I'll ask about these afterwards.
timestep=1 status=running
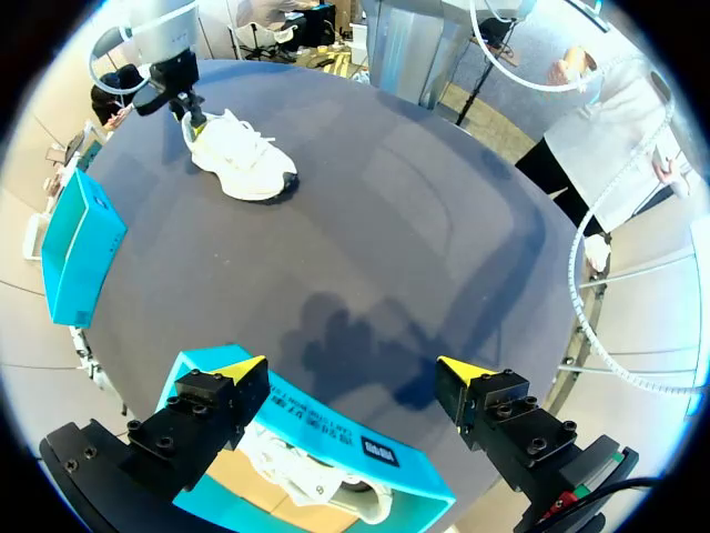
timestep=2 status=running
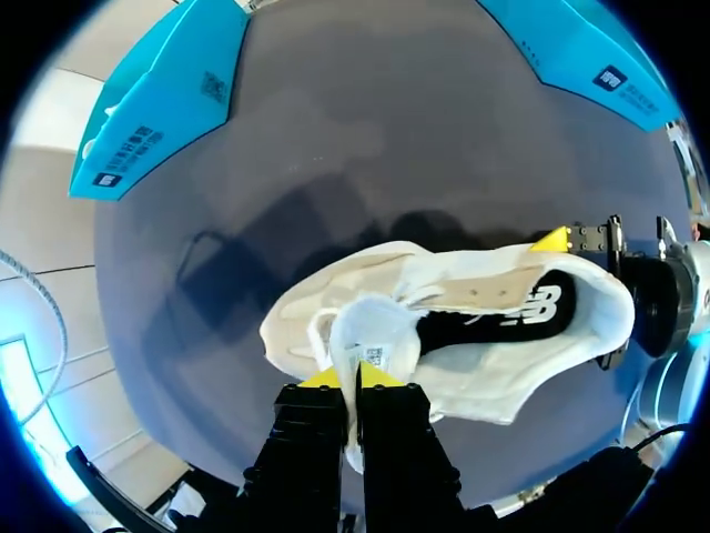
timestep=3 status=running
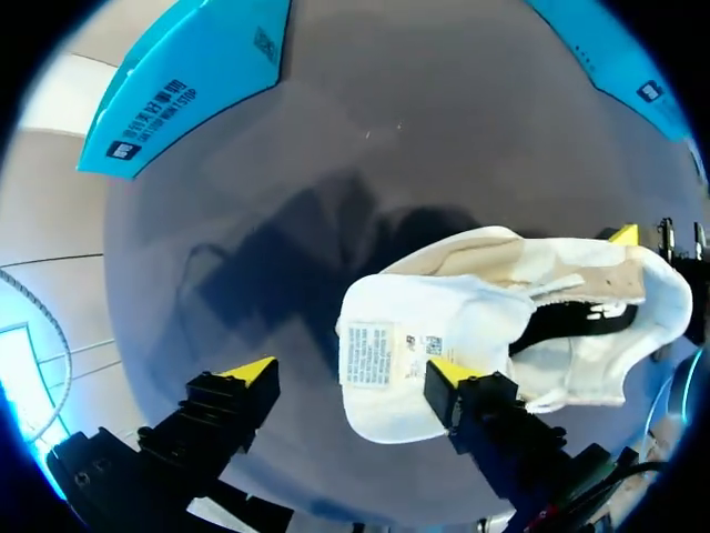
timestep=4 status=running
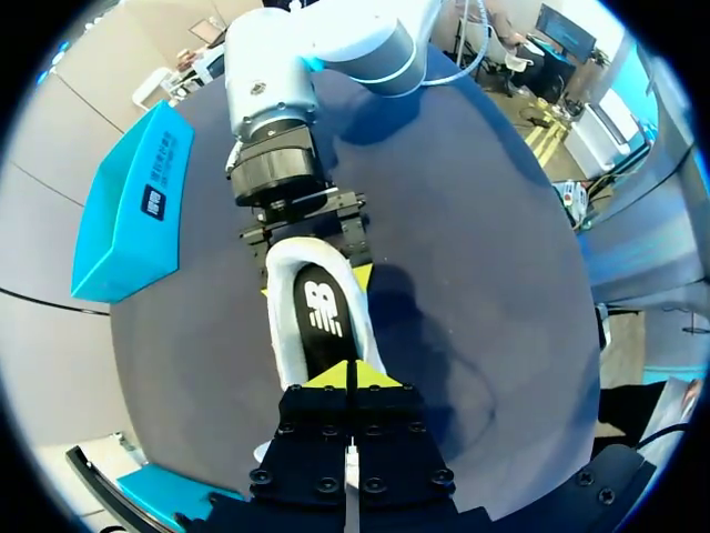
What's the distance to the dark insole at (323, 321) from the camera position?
0.186 m.
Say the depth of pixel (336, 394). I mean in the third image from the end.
Roughly 0.085 m.
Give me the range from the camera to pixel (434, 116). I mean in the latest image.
It's 0.316 m away.
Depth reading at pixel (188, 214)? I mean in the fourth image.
0.341 m from the camera.
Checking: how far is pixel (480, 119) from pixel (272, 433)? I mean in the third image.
It's about 0.403 m.
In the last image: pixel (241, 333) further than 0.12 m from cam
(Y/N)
Y.
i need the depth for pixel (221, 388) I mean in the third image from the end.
Around 0.259 m.
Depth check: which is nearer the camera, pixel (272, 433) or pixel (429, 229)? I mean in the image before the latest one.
Should be pixel (429, 229).
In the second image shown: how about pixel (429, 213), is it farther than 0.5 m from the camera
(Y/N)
N.
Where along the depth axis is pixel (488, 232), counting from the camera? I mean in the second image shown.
Pixel (488, 232) sits about 0.185 m away.
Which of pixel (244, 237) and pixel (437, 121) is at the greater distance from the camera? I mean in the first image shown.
Pixel (437, 121) sits farther back.
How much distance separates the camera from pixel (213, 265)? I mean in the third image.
Maybe 0.224 m.
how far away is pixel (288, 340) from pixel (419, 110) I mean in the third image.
~0.239 m
